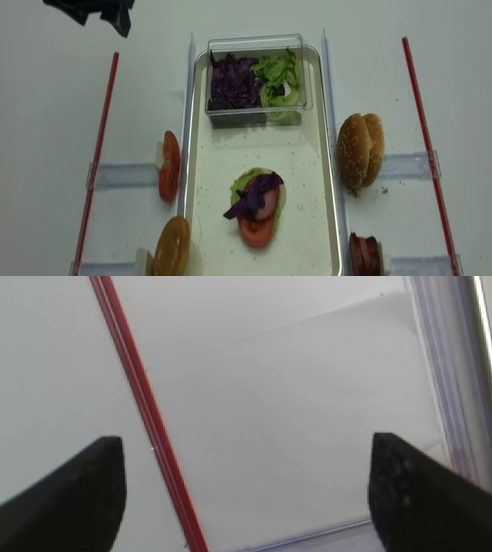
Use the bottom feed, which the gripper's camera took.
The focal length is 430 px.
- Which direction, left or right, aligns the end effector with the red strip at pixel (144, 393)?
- left
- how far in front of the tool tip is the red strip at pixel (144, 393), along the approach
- approx. 12.4 cm
